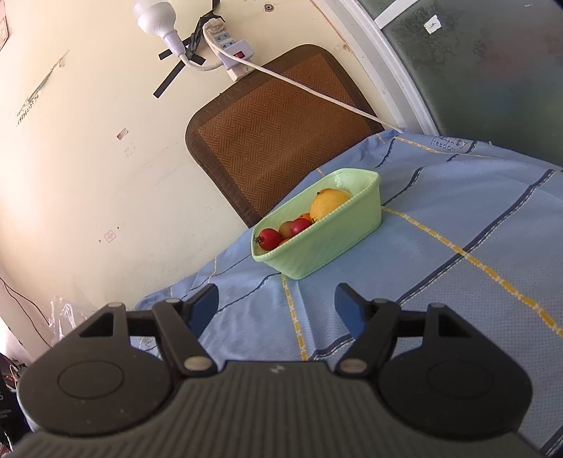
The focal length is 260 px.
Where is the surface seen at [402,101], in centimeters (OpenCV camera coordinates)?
(28.9, -28.3, 49.7)

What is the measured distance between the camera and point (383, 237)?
26.7 centimetres

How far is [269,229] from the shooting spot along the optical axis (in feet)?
1.068

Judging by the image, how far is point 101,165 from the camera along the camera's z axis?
537mm

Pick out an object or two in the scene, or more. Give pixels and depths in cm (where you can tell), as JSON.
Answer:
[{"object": "white cable", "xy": [320, 94]}, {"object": "pale green basket", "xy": [327, 243], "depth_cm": 28.0}, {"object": "large yellow-orange fruit", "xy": [329, 203]}, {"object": "wall power strip", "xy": [229, 49], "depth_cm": 42.8}]

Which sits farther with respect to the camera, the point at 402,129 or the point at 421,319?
the point at 402,129

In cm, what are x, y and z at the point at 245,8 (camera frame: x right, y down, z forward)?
(-7.1, -51.3, 45.7)

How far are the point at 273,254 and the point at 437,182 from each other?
0.219 meters

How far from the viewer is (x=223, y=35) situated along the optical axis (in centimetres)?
44.2

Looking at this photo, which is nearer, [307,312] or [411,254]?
[411,254]

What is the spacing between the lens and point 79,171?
1.750 ft

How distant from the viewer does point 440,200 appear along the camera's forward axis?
0.248 meters

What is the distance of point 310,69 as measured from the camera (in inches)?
19.46

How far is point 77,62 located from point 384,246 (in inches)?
31.90

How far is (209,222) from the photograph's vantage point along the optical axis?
1.972 ft

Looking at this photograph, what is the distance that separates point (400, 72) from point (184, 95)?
1.517 feet

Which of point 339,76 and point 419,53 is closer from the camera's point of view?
point 419,53

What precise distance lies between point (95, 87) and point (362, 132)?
66.5 cm
